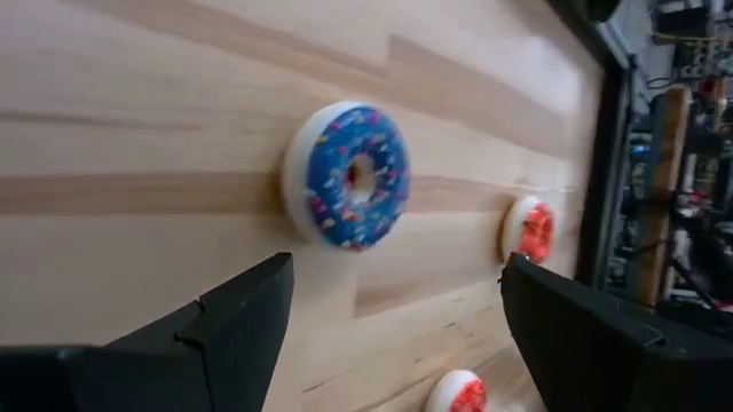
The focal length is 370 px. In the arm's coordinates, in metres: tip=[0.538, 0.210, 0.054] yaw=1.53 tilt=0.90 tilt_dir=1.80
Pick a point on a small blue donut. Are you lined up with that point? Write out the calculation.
Small blue donut: at (347, 175)
Going straight down, the gripper lands at: (321, 255)
Offset right in the picture: about -0.004 m
Offset up in the picture: about 0.028 m
Picture right, in the arm's axes = (cos(yaw), sin(yaw)) = (cos(1.53), sin(1.53)) = (0.041, 0.999)
Picture up, in the arm's axes = (-sin(yaw), cos(yaw)) = (-0.999, 0.041)
Move = offset right * picture right + offset up * picture up = -0.004 * (0.041, 0.999) + 0.028 * (-0.999, 0.041) = (-0.028, -0.003) m
Target = tip + move = (0.538, 0.210) + (-0.028, -0.003) = (0.510, 0.207) m
Distance to move = sqrt((-0.028)^2 + (-0.003)^2) = 0.028 m
Lined up (within 0.02 m)? 0.028 >= 0.02, so no
